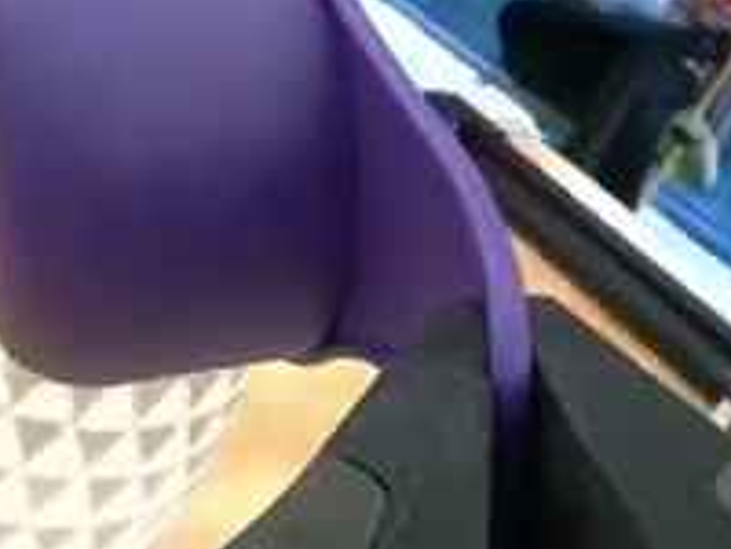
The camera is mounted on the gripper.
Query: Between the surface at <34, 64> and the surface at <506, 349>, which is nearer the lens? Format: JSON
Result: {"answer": "surface at <506, 349>"}
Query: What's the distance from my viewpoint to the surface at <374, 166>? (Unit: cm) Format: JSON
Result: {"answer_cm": 12.1}
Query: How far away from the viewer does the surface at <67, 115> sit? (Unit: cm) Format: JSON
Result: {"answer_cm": 12.0}
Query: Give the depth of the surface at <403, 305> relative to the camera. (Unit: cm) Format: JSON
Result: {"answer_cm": 12.2}
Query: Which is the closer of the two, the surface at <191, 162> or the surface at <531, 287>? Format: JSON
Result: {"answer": "surface at <191, 162>"}
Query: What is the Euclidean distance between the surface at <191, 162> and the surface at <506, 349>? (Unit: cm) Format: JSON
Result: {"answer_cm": 4.3}
